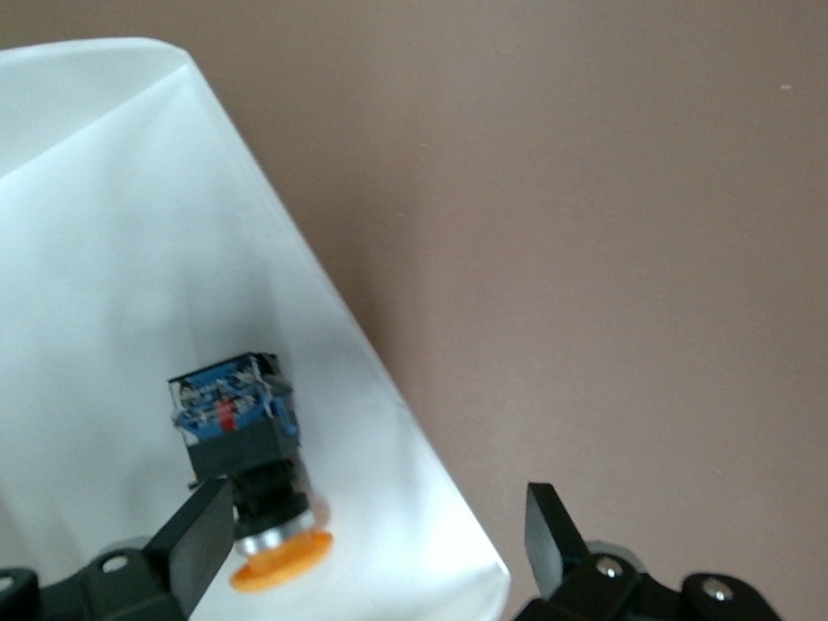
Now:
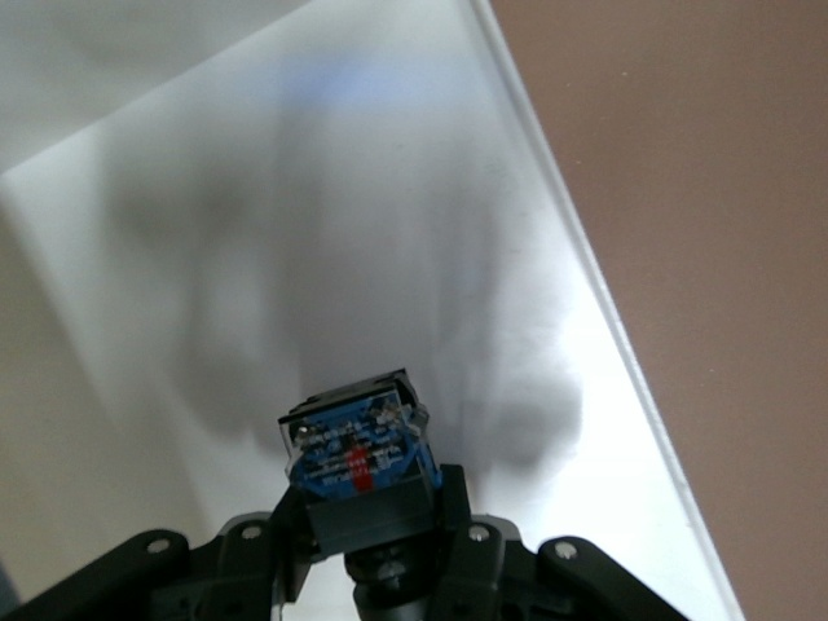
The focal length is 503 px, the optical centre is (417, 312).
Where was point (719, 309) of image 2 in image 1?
[531, 315]
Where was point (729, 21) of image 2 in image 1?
[488, 100]
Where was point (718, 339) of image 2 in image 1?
[535, 340]
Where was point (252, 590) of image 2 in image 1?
on the gripper
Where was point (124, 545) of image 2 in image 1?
on the gripper
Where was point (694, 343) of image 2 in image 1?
[517, 346]
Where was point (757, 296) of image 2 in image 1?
[557, 300]
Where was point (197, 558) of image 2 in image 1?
on the gripper
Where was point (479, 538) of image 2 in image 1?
on the gripper
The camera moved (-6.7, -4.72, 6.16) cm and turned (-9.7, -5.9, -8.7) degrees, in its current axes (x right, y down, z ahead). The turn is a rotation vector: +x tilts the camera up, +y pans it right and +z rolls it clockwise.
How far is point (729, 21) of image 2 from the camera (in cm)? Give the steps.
In image 1: (488, 100)
Lens distortion: small
Corrected for the turn = (488, 100) rotated by (9.7, 5.9, 8.7) degrees = (593, 4)
Shift in x = 593 − 729 = -136 px
Pixels from centre = 593 − 417 = 176 px
Depth = (focal length × move right − pixels from centre × move ahead) ÷ shift = (503 × (-6.7) − 176 × 6.16) ÷ (-136) = (-3370.1 − 1084.16) ÷ (-136) = -4454.26 ÷ (-136) = 32.8 cm
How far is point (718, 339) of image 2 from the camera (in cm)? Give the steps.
In image 1: (535, 340)
Lens distortion: small
Corrected for the turn = (535, 340) rotated by (9.7, 5.9, 8.7) degrees = (592, 277)
Shift in x = 592 − 718 = -126 px
Pixels from centre = 592 − 417 = 175 px
Depth = (focal length × move right − pixels from centre × move ahead) ÷ shift = (503 × (-6.7) − 175 × 6.16) ÷ (-126) = (-3370.1 − 1078) ÷ (-126) = -4448.1 ÷ (-126) = 35.3 cm
